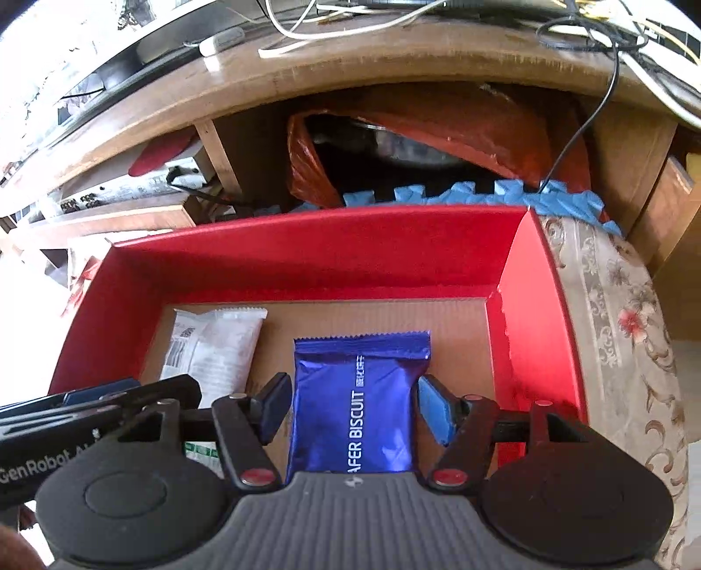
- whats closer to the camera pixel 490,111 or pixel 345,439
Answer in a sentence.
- Of pixel 490,111 and pixel 345,439, the lower depth value goes to pixel 345,439.
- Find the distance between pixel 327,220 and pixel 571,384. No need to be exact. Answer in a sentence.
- Pixel 571,384 lies at a distance from pixel 327,220 of about 135 millimetres.
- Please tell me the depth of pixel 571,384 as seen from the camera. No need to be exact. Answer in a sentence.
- The distance from the camera to pixel 571,384 is 98 millimetres.
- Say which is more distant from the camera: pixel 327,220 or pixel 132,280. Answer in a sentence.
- Of pixel 327,220 and pixel 132,280, the camera is farther from pixel 132,280.
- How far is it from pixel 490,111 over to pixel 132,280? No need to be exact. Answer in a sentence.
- The estimated distance from pixel 132,280 to pixel 490,111 is 340 millimetres.
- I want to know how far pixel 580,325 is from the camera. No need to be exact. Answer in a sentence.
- The distance from the camera to pixel 580,325 is 172 millimetres.
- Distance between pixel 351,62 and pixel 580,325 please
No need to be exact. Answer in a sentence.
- The segment joining pixel 351,62 and pixel 580,325 has a length of 212 millimetres.
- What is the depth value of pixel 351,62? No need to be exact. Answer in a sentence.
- The camera's distance to pixel 351,62 comes out to 152 millimetres.
